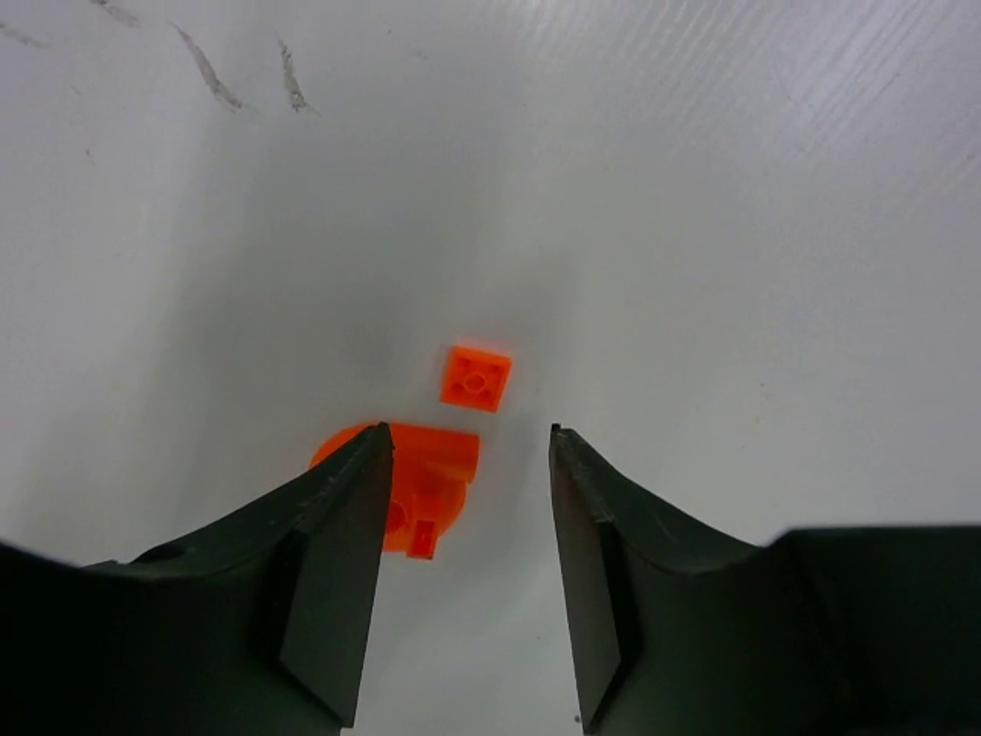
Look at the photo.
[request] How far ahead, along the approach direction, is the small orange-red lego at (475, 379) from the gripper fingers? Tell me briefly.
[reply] About 2.0 cm.
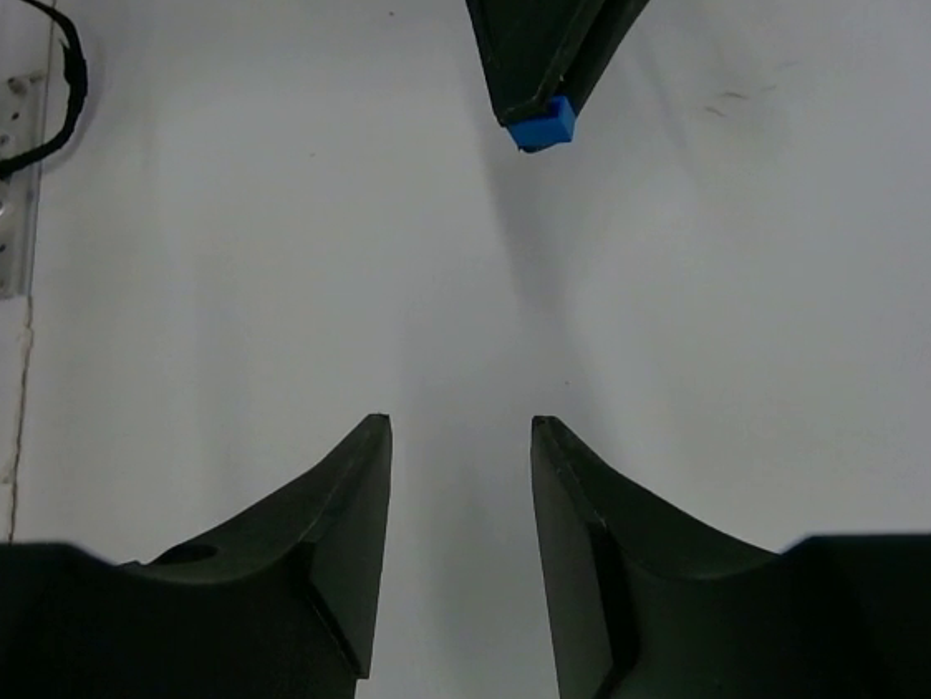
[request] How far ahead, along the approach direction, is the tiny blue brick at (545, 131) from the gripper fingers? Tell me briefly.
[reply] About 7.3 cm.
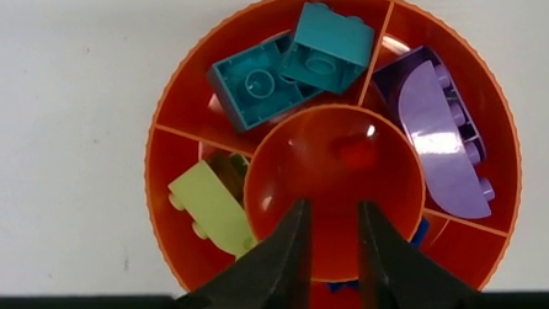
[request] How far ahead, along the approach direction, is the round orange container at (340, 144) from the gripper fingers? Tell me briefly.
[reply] About 4.1 cm.
